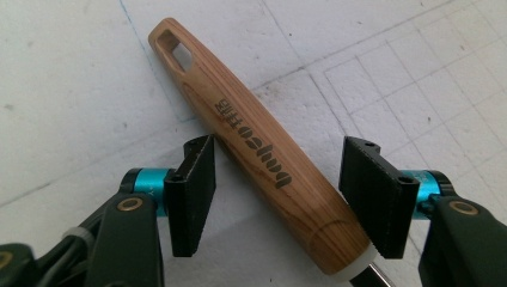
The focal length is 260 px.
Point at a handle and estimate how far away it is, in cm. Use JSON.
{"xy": [298, 191], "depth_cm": 8.9}
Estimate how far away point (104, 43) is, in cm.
11.9
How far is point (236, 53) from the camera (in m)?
0.12
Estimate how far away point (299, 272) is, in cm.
10.1
